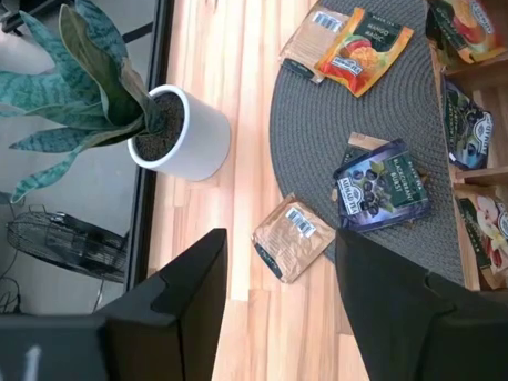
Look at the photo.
[request] Using top-left origin pixel coordinates, which of the potted green plant or the barcode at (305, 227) has the maximum vertical coordinate?
[reply] the barcode
[request] To put the potted green plant dead centre, is aiming the camera a bit more to the left the correct fix?
[reply] yes
[request] Which way should the potted green plant slide to reach the nearer side edge of the photo, left or right?
[reply] left
